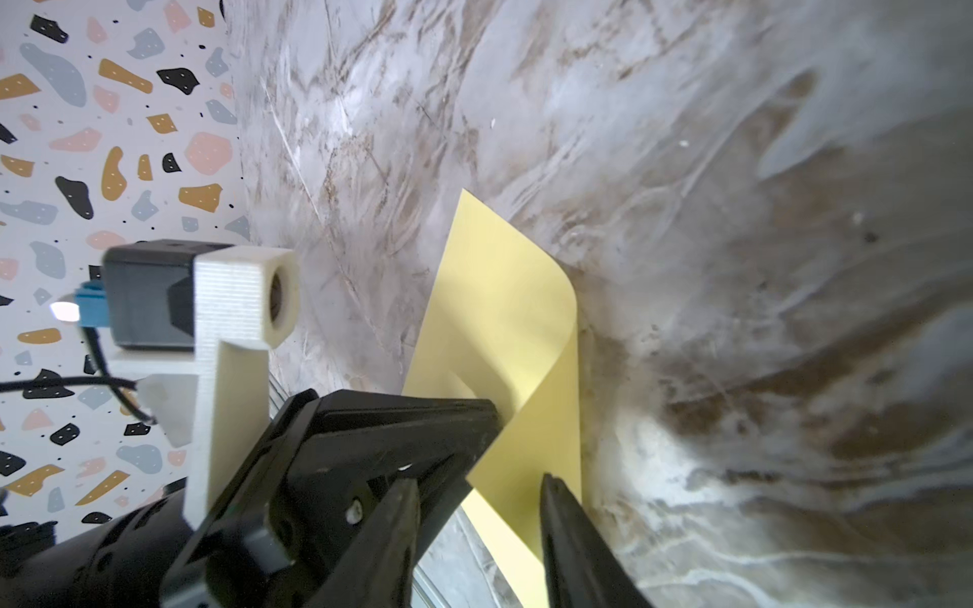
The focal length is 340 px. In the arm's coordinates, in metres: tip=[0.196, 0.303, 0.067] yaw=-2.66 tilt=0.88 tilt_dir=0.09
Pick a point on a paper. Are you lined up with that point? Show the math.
Paper: pixel (506, 315)
Spot straight below the gripper: (520, 471)
Gap right in the image: about -0.039 m
Gap up in the image: about 0.035 m
Image right, in the arm's axes = (cos(yaw), sin(yaw)) = (cos(-2.66), sin(-2.66)) = (-0.886, -0.463)
Image up, in the arm's axes = (-sin(yaw), cos(yaw)) = (0.463, -0.886)
Move = gap right * image right + gap up * image up = -0.039 * (-0.886, -0.463) + 0.035 * (0.463, -0.886) = (0.051, -0.013) m
Target = tip + move = (0.196, 0.303) + (0.051, -0.013) = (0.247, 0.290) m
Distance to move = sqrt(0.051^2 + (-0.013)^2) = 0.053 m
Lined up (within 0.02 m)? 0.053 >= 0.02, so no
